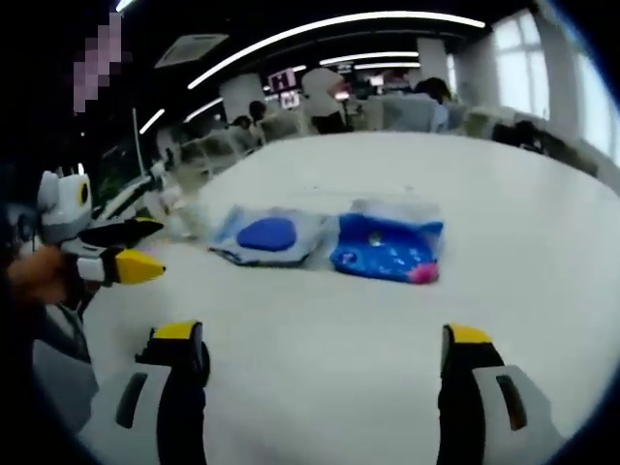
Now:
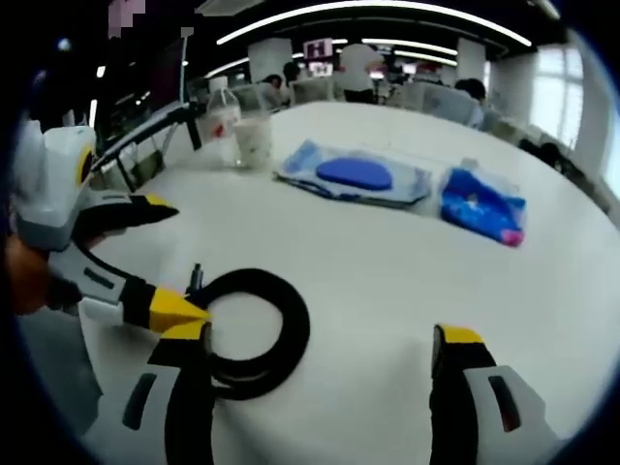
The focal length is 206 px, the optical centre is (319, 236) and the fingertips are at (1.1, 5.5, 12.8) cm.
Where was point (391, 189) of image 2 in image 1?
[293, 246]
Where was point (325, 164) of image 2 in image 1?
[244, 230]
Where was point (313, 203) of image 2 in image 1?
[230, 272]
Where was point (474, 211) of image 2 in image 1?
[373, 254]
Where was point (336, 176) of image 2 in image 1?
[249, 242]
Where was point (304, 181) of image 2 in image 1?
[225, 251]
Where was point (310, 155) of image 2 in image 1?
[234, 222]
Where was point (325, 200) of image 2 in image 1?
[239, 267]
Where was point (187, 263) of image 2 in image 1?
[139, 334]
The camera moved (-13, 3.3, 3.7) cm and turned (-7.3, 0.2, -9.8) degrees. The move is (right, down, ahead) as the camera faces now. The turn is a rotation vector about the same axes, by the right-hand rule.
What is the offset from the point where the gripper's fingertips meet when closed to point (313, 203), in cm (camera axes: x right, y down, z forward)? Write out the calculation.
In image 1: (230, 272)
Lens distortion: too large to triangulate
Estimated depth ≈ 24.2 cm
Right of the camera = (x − centre x) × depth / focal length = (313 − 319) × 24.2 / 206 = -0.7 cm
Down from the camera = (y − centre y) × depth / focal length = (203 − 236) × 24.2 / 206 = -3.9 cm
From the fingertips = (right, down, depth) − fingertips = (-0.7, -3.9, 24.2) − (1.1, 5.5, 12.8) = (-1.8, -9.4, 11.4) cm
Between the fingers? no
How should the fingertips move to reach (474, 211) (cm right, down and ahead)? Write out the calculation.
In image 1: (373, 254)
Lens distortion: too large to triangulate
Estimated depth ≈ 20.2 cm
Right of the camera ≈ 19.2 cm
Down from the camera ≈ -3.1 cm
From the fingertips = (right, down, depth) − fingertips = (19.2, -3.1, 20.2) − (1.1, 5.5, 12.8) = (18.1, -8.6, 7.4) cm
Between the fingers? no
